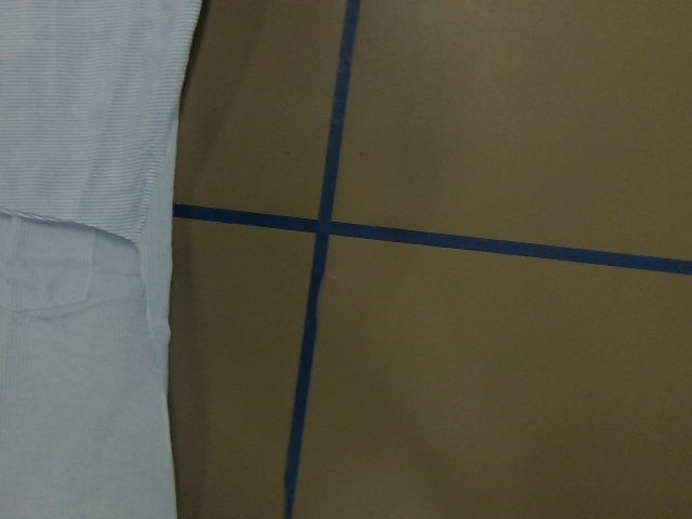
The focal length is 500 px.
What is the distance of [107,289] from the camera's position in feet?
1.224

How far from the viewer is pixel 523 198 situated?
364mm

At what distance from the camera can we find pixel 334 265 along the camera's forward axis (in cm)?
37.0

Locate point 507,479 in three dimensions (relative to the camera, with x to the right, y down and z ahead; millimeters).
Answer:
(118, 164, 369)

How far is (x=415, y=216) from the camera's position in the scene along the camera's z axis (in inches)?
14.44

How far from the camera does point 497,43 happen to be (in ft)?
1.185

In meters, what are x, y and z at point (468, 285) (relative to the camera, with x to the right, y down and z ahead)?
(0.089, 0.021, 0.367)

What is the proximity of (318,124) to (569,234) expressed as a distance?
19.9 centimetres

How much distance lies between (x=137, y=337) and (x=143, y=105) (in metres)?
0.170

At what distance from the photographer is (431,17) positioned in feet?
1.188

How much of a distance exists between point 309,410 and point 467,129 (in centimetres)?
23.8

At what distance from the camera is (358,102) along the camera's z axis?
366 millimetres

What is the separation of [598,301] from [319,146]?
0.233m

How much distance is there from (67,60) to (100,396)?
0.251 meters

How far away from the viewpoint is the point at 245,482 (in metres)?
0.376

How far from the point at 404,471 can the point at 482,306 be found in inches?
5.36

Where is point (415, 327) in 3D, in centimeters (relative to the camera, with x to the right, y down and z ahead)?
(5.0, 5.1, 36.9)

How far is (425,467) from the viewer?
37.1 centimetres
